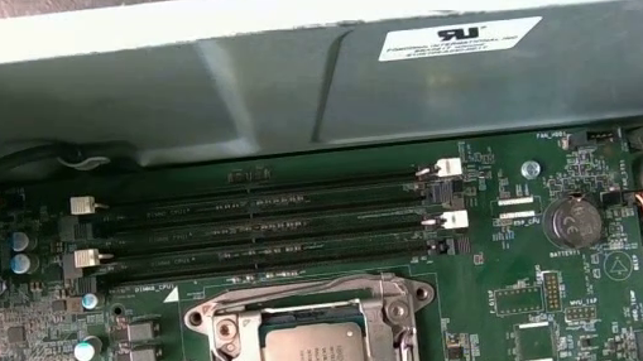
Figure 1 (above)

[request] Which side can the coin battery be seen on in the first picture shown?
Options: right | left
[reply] right
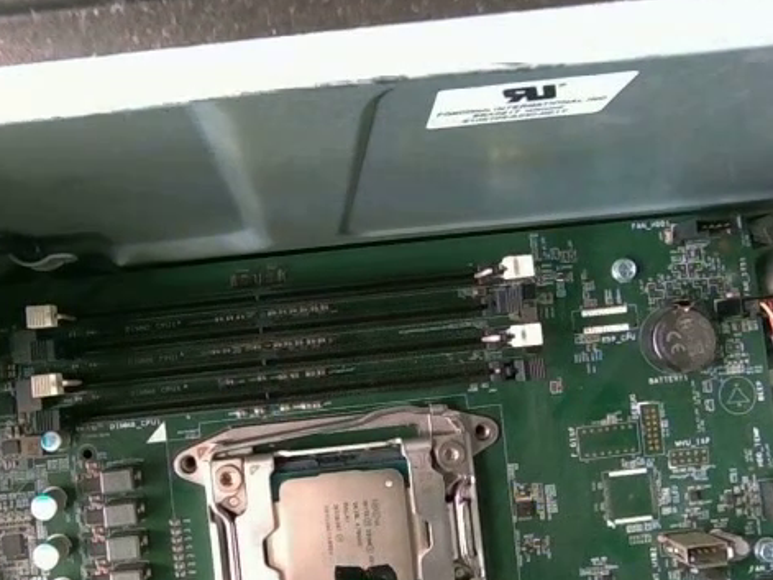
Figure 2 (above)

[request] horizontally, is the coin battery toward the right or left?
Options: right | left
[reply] right
